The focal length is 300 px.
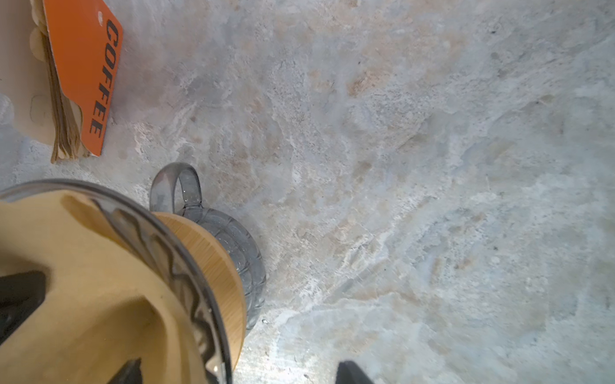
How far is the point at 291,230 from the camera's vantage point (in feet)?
0.820

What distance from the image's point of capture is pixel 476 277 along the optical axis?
259 millimetres

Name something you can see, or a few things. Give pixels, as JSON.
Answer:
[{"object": "glass dripper", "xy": [192, 296]}, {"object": "grey glass carafe", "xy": [237, 241]}]

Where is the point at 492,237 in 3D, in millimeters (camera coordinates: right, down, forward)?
(134, 33, 261)

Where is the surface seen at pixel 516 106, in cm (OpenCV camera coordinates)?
(14.9, -5.9, 26.6)

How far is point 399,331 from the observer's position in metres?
0.253

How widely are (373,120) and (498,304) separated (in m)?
0.161

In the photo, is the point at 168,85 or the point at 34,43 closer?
the point at 34,43

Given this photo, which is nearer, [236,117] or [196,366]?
[196,366]

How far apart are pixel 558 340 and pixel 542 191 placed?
103 mm

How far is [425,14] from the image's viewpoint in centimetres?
26.5

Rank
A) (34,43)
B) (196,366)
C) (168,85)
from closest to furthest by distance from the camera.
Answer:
(196,366)
(34,43)
(168,85)

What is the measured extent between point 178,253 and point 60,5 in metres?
0.189

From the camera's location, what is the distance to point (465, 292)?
258mm

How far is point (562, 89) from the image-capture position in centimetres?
26.9

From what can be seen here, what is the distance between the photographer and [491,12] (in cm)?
26.8

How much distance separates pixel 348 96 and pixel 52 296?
234mm

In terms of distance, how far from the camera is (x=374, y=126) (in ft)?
0.848
